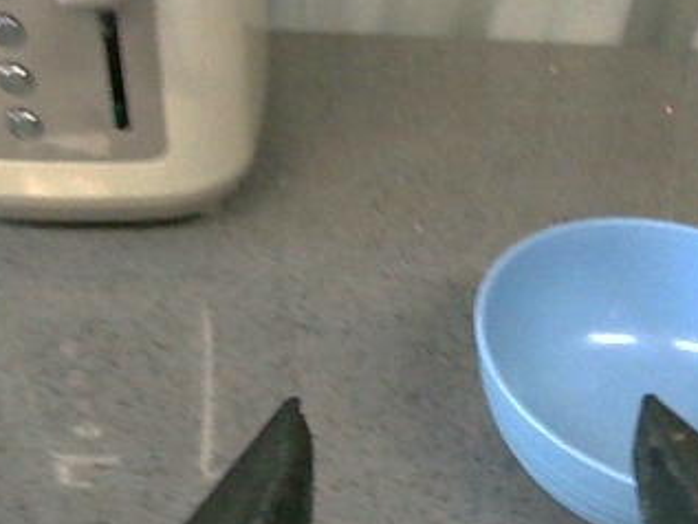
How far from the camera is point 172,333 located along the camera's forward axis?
36.1 cm

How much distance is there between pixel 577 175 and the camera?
0.483 m

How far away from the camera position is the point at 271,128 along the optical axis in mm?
510

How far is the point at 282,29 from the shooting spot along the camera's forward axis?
2.070ft

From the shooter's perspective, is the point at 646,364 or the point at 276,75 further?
the point at 276,75

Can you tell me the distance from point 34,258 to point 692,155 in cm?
36.7

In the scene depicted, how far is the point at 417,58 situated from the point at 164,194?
0.269 meters

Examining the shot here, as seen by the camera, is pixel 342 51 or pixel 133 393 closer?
pixel 133 393

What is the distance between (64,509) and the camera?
0.952 ft

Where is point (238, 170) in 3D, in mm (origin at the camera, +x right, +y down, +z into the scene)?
(-52, -43, 418)

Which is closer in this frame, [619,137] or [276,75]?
[619,137]

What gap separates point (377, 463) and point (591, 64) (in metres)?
0.400

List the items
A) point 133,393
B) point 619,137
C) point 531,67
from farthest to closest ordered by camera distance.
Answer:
1. point 531,67
2. point 619,137
3. point 133,393

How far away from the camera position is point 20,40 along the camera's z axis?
0.349m

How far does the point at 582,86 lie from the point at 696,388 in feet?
0.997

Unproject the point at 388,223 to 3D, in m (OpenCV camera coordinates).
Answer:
(0.020, -0.019, 0.434)

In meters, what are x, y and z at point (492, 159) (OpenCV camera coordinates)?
(0.081, -0.058, 0.493)

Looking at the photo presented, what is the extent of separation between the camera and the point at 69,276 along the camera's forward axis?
390 millimetres

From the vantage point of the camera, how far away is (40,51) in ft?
1.155

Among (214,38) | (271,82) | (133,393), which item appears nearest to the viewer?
(133,393)

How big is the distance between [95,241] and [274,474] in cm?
34.8

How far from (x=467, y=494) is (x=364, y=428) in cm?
4.5

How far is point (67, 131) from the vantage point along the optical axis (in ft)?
1.230
